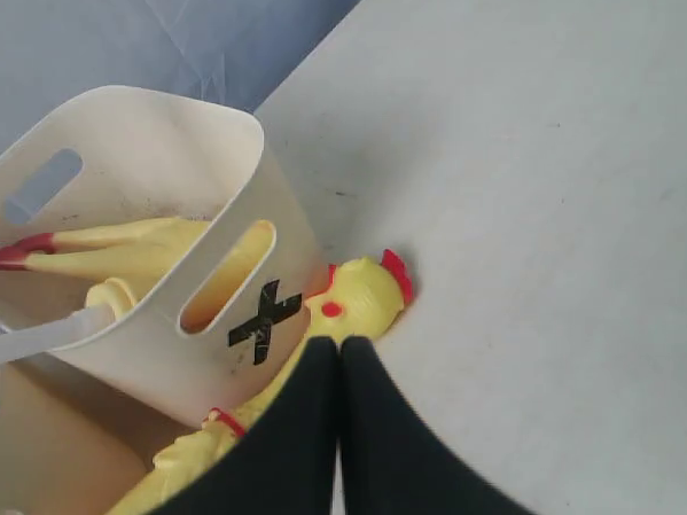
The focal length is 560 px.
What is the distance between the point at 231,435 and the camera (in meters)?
0.305

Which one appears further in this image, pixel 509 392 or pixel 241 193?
pixel 509 392

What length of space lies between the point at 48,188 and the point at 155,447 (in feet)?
1.098

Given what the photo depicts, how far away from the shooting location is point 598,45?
1.562 feet

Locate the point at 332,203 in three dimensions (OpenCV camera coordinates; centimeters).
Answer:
(-1.0, -4.6, 47.6)

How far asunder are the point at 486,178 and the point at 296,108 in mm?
238

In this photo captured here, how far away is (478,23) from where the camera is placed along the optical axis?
556 millimetres

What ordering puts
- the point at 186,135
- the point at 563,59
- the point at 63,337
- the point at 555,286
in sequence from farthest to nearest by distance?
1. the point at 563,59
2. the point at 186,135
3. the point at 555,286
4. the point at 63,337

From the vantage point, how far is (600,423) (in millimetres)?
305

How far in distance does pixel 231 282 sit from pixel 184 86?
41.1cm

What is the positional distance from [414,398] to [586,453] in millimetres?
96

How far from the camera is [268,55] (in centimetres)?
73.8

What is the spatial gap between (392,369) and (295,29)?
553 mm

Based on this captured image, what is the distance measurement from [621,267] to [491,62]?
24.7 centimetres

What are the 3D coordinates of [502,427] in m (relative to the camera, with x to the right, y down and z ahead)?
(0.088, 0.093, 0.321)

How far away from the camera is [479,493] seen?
6.7cm

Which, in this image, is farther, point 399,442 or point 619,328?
point 619,328

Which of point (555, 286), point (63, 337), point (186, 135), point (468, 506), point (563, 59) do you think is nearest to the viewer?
point (468, 506)

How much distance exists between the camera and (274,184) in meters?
0.326

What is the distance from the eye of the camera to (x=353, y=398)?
91mm

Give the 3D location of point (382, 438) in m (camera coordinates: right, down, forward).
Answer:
(0.005, 0.025, 0.080)

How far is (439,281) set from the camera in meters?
0.392

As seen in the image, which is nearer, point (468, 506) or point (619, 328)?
point (468, 506)
